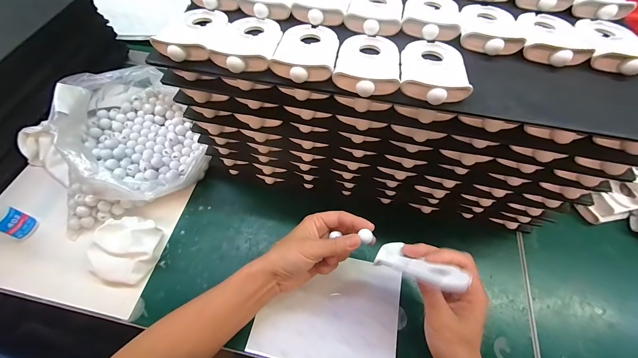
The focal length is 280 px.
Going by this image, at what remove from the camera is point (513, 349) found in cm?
34.1

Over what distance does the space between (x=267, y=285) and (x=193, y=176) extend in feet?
0.669

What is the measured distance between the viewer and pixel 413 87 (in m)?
0.246

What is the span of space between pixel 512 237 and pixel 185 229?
0.472m

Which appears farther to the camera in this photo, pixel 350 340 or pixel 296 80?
pixel 350 340

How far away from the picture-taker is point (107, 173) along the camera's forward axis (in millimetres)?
385

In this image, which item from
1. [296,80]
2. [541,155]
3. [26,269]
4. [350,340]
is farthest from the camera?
[26,269]

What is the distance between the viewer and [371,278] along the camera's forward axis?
38.5cm

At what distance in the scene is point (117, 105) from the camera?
19.42 inches

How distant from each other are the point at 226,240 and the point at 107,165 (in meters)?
0.196

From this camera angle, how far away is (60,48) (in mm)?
476

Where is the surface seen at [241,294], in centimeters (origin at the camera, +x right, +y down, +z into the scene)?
(-8.5, 12.6, 31.0)

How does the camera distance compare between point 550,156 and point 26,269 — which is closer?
point 550,156

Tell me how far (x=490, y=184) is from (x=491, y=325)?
7.03 inches

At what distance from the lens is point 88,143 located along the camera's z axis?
43.5cm

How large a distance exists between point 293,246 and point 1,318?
924 millimetres

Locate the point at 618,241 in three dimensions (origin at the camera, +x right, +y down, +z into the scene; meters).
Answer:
(0.429, 0.091, 0.409)

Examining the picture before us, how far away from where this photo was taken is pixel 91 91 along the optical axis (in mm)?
447

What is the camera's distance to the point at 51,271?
1.283ft

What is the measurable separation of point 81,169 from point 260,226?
243 millimetres

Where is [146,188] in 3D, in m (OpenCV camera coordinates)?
(-0.236, 0.013, 0.391)

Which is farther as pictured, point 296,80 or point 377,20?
point 377,20

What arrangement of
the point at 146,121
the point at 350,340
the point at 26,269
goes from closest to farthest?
1. the point at 350,340
2. the point at 26,269
3. the point at 146,121
